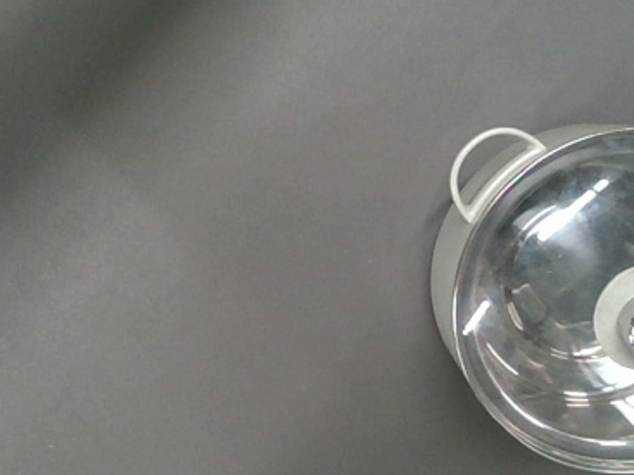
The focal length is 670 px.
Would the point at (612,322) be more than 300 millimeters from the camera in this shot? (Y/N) Y
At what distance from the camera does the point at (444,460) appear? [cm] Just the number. 60.5
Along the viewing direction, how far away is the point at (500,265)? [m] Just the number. 0.535
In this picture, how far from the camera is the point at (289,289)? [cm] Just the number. 59.3
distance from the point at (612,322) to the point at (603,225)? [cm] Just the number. 15.4
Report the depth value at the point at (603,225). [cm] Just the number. 54.0
